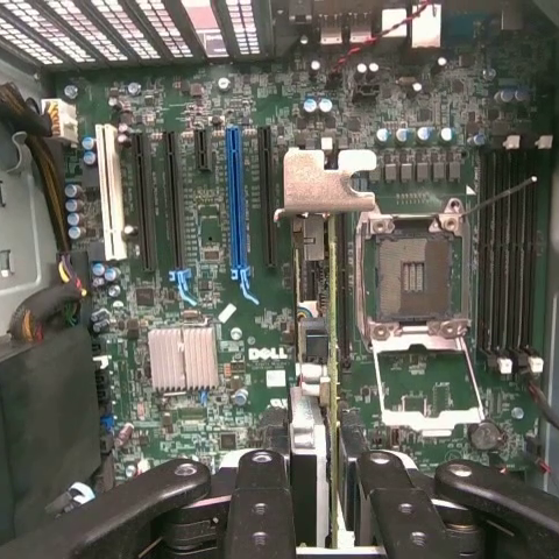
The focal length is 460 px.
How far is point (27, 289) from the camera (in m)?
0.272
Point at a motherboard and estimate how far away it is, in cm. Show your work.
Position in the image: (210, 259)
Edge pixels: (92, 266), (544, 249)
Apparent span = sqrt((544 - 92)^2 + (266 - 249)^2) = 452 px
Actual span: about 30.2 cm
Depth = focal length * actual span / apparent span = 460 * 30.2 / 452 = 30.7 cm
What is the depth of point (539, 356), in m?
0.305
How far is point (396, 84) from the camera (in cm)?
29.3
